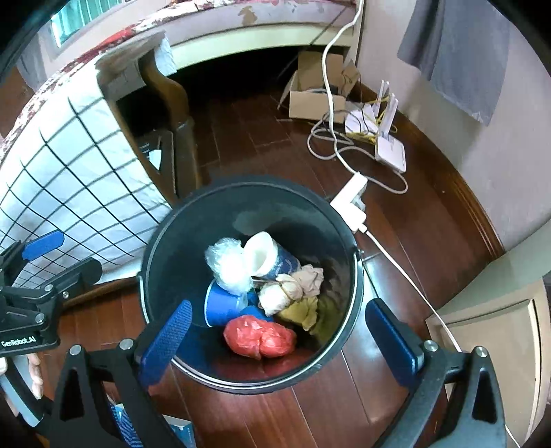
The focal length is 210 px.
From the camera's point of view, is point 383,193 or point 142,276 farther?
point 383,193

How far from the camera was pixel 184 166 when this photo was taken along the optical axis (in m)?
0.495

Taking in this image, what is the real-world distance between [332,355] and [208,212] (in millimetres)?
227

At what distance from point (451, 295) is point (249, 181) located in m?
0.548

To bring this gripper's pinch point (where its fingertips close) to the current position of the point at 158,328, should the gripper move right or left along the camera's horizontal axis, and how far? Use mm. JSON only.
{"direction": "left", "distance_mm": 55}

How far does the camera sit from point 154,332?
0.074 metres

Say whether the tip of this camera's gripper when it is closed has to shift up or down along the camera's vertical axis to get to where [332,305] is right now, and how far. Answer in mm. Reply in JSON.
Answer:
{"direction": "down", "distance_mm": 50}

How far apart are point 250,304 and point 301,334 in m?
0.097

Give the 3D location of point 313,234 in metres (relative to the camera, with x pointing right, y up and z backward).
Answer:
(0.047, 0.004, -0.274)

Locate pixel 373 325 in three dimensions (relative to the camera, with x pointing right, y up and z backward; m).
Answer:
(0.050, -0.046, -0.096)

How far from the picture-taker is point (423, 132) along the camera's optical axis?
1.799ft

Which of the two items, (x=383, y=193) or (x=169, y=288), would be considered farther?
(x=383, y=193)

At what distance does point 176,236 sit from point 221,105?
0.778 metres

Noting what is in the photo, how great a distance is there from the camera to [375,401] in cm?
31.0

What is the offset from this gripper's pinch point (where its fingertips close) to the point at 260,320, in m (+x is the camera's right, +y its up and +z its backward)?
(-0.024, -0.073, -0.134)

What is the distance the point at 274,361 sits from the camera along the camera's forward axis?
9.35 inches

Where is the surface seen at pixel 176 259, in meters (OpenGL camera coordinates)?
(-0.138, -0.029, -0.263)

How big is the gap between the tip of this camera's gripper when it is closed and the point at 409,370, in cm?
8.8

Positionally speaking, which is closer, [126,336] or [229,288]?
[229,288]

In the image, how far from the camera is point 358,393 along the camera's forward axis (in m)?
0.325

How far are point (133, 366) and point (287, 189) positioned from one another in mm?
224

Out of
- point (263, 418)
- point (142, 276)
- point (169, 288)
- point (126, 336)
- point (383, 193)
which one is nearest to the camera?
point (142, 276)

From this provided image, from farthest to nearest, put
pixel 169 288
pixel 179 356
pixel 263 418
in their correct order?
1. pixel 263 418
2. pixel 169 288
3. pixel 179 356

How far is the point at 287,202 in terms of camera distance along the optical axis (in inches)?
10.24

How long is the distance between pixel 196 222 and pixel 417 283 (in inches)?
19.19

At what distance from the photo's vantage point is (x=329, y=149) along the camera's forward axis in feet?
1.996

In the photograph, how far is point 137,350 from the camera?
61mm
